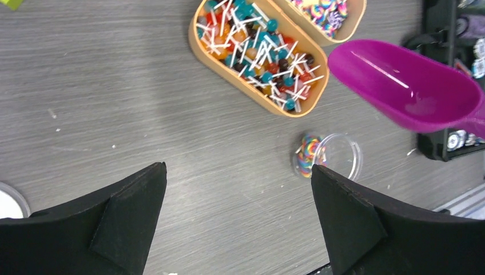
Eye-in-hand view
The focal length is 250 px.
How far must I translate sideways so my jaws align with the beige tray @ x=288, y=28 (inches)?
2.5 inches right
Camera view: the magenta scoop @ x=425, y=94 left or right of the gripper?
right
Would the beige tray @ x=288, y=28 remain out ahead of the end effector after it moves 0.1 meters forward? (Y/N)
Y
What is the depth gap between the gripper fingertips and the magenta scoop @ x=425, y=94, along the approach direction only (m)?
0.084 meters
